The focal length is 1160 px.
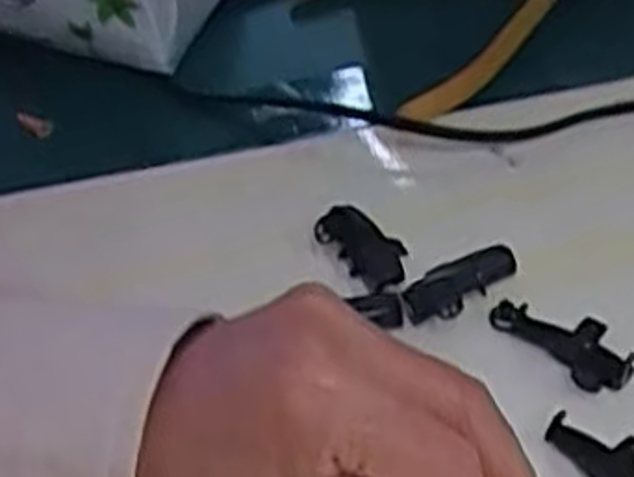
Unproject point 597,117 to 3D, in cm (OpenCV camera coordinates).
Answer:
(11.4, -4.9, 46.4)

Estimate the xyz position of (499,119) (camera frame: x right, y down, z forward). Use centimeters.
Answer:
(7.3, -4.8, 46.1)

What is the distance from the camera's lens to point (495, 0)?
1.750 ft

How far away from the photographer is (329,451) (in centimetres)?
27.1

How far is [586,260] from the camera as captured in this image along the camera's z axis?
16.02 inches

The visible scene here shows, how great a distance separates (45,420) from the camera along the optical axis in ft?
0.946

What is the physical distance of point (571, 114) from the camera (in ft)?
1.522

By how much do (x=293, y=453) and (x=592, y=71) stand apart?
0.879 ft

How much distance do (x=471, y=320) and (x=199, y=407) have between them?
0.465 feet

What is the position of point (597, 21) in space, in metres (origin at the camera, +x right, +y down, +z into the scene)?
(0.123, -0.095, 0.499)

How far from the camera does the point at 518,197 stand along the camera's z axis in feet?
1.418

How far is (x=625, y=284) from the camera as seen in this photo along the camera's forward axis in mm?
396

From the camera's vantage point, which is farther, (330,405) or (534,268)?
(534,268)

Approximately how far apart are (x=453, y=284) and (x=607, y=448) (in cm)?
8.0

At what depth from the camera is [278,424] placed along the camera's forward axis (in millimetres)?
270

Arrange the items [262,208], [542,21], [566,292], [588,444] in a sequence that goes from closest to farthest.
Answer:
1. [588,444]
2. [566,292]
3. [262,208]
4. [542,21]

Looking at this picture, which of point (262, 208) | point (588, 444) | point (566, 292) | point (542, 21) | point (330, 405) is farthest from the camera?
point (542, 21)

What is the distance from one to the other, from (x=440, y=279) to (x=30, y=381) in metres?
0.158

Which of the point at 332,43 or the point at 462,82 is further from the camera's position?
the point at 332,43

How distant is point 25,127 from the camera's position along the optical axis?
0.500 m

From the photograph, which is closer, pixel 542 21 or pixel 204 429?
pixel 204 429
